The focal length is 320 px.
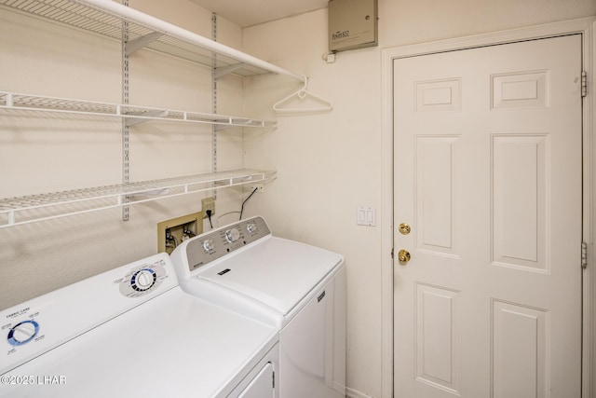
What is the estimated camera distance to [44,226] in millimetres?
1276

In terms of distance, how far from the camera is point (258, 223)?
6.62ft

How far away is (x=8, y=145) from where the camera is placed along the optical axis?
118 cm

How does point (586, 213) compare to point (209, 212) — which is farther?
point (209, 212)

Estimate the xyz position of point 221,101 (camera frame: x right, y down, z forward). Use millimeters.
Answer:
(-519, -661, 2145)

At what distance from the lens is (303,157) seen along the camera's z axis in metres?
2.10

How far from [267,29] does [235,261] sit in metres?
1.57

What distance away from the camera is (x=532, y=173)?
1514 mm

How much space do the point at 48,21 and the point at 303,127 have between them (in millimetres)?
1336

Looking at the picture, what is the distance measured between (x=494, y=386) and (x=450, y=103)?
1.49m

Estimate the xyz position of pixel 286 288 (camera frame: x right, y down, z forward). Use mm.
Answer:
(-51, 390, 1386)

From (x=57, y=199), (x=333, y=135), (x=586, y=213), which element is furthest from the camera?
(x=333, y=135)

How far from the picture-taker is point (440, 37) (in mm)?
1652

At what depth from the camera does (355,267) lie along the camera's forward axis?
1977mm

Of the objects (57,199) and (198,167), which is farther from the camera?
(198,167)

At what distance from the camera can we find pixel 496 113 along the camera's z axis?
5.10 ft

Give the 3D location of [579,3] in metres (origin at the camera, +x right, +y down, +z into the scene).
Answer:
(1.23, -0.86, 1.39)

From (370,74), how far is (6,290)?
1.95 m

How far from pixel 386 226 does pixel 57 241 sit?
5.28ft

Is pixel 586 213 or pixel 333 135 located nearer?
pixel 586 213

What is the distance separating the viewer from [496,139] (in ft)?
5.16

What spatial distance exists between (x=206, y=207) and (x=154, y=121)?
0.61 meters

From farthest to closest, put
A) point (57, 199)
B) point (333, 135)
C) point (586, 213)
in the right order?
1. point (333, 135)
2. point (586, 213)
3. point (57, 199)
